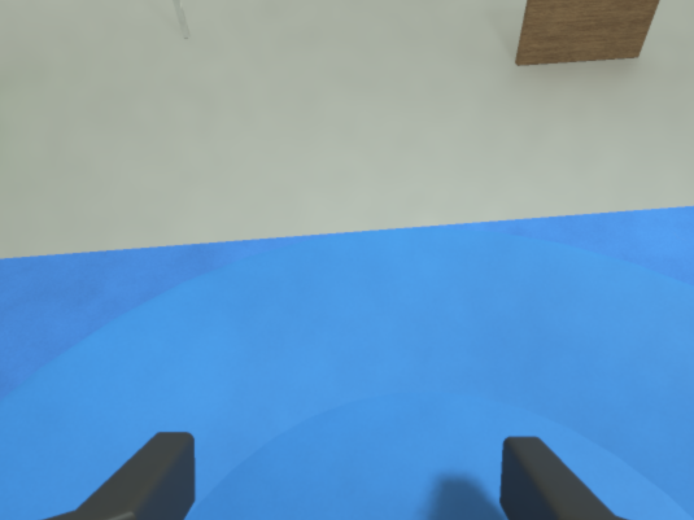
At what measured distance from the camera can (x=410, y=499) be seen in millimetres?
111

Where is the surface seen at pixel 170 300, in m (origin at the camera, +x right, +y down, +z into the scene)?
(-0.055, 0.013, 0.140)

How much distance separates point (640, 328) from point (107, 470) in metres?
0.153

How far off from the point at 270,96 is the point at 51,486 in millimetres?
2140

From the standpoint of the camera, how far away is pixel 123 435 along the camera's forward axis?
0.120m

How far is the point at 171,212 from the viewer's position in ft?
4.714

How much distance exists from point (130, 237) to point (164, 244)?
12.0cm

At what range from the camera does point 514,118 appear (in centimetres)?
177.4

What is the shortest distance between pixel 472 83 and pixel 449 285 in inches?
84.83

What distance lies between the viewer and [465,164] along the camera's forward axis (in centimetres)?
154.6

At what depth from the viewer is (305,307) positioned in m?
0.145

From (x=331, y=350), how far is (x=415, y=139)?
5.427ft

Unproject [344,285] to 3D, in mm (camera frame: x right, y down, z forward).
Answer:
(-1, 9, 149)

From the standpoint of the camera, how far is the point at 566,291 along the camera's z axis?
0.457 feet

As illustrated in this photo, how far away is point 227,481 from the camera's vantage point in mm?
117

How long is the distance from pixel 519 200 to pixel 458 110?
2.159 feet

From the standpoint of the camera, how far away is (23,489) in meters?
0.107

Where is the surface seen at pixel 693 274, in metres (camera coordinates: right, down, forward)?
(0.134, 0.005, 0.165)

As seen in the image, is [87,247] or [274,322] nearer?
[274,322]
